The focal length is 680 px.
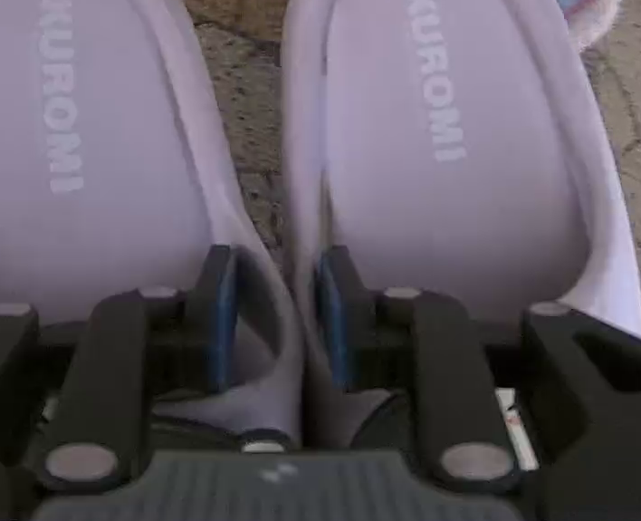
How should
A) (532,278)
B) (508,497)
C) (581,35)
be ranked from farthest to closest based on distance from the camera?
(581,35) > (532,278) > (508,497)

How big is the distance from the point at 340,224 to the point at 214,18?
11.9 centimetres

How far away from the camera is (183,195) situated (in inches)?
6.23

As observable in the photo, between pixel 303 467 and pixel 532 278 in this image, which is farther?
pixel 532 278

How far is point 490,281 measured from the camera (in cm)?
16.3

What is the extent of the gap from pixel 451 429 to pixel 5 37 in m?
0.135

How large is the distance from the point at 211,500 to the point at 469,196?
4.67 inches

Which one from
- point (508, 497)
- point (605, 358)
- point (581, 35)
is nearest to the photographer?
point (508, 497)

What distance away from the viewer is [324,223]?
17.0cm

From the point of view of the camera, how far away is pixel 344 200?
0.550 ft

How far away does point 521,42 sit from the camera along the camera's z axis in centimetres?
17.1

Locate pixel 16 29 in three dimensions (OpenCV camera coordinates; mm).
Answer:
(-74, -54, 145)

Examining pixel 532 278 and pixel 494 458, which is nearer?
pixel 494 458

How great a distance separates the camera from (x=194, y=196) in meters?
0.159

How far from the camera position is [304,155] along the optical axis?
17.2 cm

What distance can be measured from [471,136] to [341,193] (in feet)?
0.118

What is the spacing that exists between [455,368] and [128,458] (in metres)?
0.042

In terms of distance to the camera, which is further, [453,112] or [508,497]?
[453,112]

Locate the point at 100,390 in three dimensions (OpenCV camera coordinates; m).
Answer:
(-0.025, 0.016, 0.077)

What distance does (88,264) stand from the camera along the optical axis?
15.1 centimetres

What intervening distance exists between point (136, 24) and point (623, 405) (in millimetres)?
138

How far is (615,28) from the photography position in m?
0.306

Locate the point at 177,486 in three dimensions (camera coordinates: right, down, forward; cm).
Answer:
(-1.4, 2.3, 6.6)
